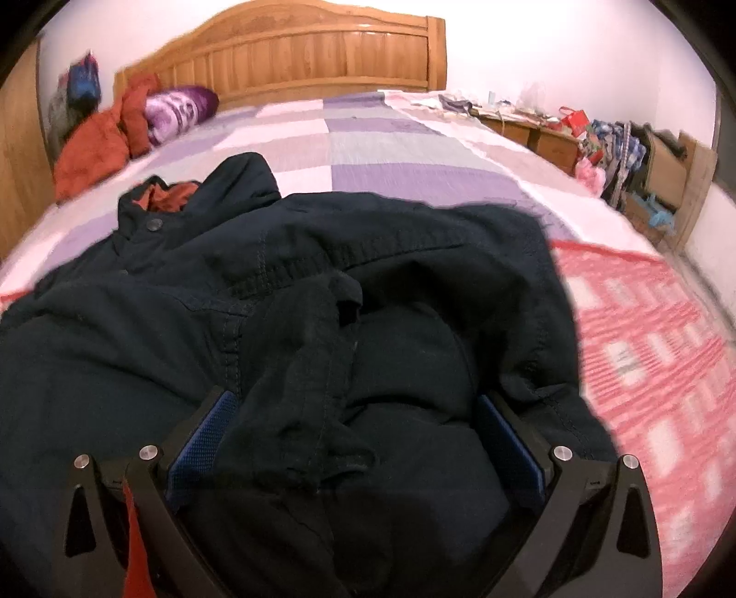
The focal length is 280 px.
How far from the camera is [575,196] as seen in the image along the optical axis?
411mm

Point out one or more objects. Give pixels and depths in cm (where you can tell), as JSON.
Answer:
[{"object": "wooden headboard", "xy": [322, 55]}, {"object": "jacket", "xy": [322, 368], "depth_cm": 9.4}, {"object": "purple pillow", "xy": [180, 108], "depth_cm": 75.6}, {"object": "orange-red padded garment", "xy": [92, 152]}]

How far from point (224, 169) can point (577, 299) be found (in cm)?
34.7

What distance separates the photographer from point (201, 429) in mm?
70

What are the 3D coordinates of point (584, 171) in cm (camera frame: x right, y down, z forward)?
(148.1, -91.4, 125.2)

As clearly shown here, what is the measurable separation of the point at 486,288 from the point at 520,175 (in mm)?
483

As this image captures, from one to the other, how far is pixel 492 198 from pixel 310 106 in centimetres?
111.6

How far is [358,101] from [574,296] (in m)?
1.388

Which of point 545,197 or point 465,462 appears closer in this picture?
point 465,462

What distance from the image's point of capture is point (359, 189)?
0.324 metres

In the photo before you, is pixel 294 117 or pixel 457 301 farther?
pixel 294 117

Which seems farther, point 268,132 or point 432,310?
point 268,132

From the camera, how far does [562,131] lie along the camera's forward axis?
1173 mm

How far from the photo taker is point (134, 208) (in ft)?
0.711

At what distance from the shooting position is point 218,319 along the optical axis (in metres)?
0.119

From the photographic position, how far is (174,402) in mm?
101

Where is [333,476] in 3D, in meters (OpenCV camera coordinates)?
(-0.008, 0.049, 0.073)

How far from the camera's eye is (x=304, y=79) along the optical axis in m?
1.104
